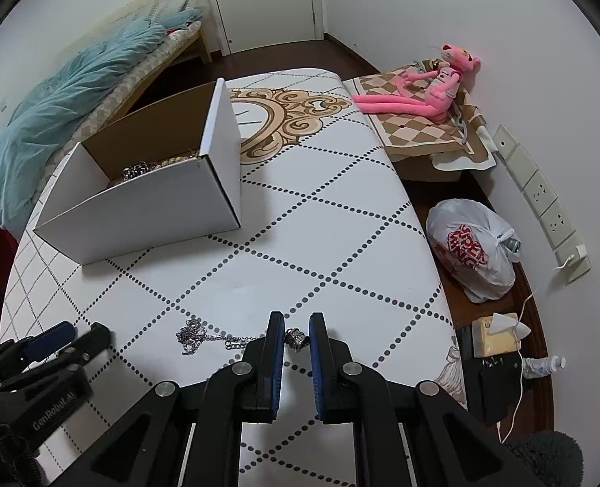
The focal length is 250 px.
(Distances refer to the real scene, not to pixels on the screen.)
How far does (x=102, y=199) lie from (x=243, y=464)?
18.2 cm

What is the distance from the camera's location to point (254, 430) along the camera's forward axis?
0.110 m

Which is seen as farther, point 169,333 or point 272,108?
point 272,108

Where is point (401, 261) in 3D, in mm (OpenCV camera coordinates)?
(67, 11, 155)

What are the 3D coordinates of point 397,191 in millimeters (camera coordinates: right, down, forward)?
(77, -42, 185)

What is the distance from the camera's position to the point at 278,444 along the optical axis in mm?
105

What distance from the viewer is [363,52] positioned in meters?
1.195

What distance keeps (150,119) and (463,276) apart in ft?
2.116

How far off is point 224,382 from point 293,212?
0.135 m

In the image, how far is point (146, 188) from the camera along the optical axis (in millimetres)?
126

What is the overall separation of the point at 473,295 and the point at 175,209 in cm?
66.6

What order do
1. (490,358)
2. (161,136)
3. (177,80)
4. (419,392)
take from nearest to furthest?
(419,392) → (161,136) → (490,358) → (177,80)

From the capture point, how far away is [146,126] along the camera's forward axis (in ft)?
0.641

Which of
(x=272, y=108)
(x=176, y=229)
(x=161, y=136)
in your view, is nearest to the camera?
(x=176, y=229)

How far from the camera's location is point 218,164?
13.7 centimetres

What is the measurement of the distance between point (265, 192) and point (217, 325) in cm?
10.8

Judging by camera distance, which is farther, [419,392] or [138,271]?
[138,271]

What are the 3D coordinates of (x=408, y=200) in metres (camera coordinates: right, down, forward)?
(0.086, -0.035, 0.184)

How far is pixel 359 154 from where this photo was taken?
0.209 metres

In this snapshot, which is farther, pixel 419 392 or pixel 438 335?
pixel 438 335

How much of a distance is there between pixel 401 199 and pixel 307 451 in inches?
7.18

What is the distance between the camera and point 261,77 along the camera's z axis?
0.324m

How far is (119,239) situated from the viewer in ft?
0.523
